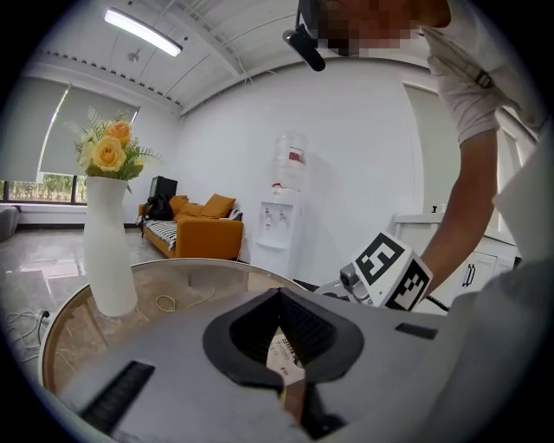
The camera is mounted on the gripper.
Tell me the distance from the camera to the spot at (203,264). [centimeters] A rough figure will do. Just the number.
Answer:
46
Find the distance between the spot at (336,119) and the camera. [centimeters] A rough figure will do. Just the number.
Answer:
103
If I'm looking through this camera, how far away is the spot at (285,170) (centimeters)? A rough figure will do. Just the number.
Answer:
95
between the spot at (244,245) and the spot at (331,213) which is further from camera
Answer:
spot at (244,245)
